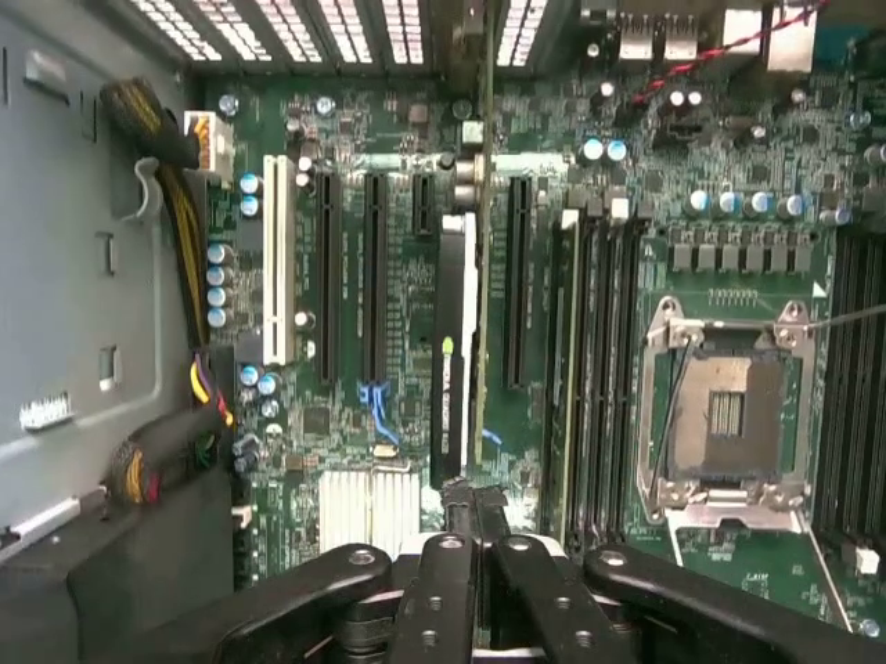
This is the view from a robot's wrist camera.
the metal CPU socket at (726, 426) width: 48 mm
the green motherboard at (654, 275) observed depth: 236 mm
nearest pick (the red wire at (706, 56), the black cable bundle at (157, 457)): The black cable bundle
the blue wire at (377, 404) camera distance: 236 mm
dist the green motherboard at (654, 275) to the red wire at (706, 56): 87 mm
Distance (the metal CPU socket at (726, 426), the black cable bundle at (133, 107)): 258 mm
